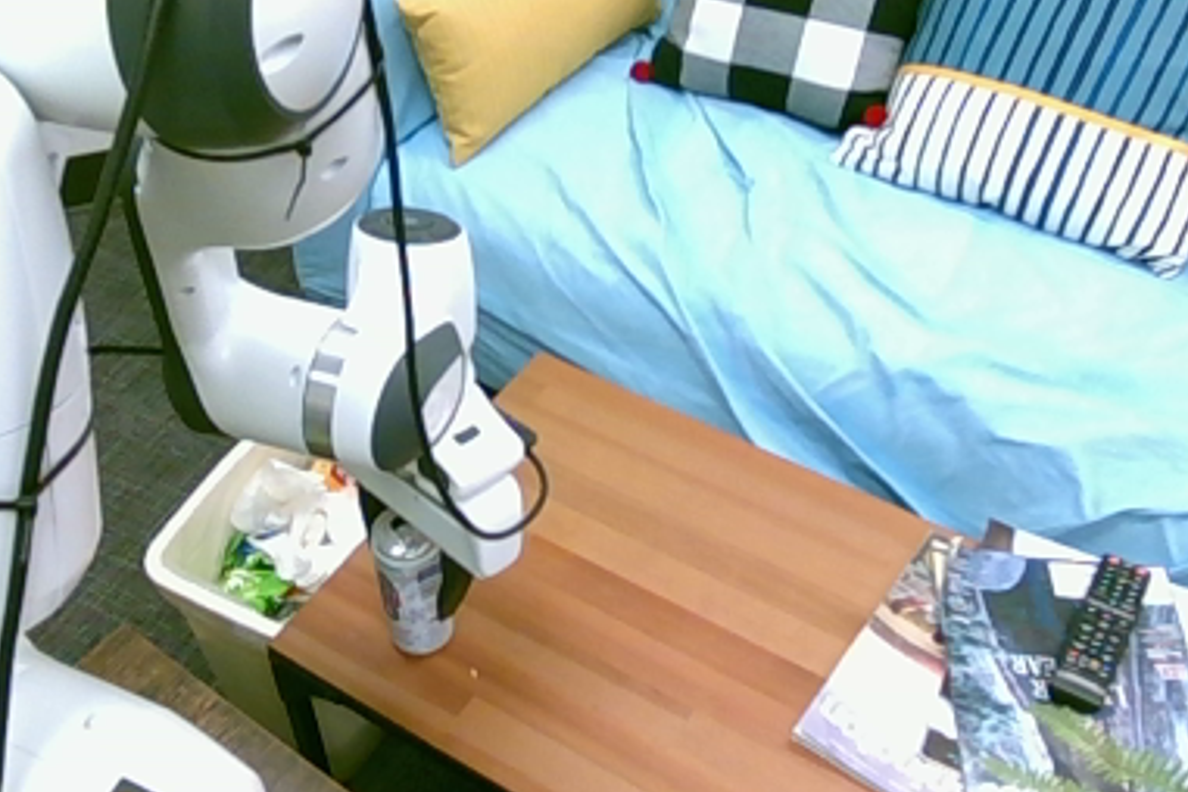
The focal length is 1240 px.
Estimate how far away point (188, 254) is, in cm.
64.7
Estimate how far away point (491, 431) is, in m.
0.874
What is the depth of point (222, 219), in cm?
58.6
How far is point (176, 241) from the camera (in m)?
0.639
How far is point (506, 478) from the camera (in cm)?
88.1
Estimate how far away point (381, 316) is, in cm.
76.0
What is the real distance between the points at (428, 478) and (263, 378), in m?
0.160
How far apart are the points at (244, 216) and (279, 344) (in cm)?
18.6
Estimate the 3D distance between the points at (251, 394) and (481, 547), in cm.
21.1
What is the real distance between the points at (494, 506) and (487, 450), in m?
0.041
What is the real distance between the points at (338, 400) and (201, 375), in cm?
8.9
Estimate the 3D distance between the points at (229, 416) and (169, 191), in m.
0.202
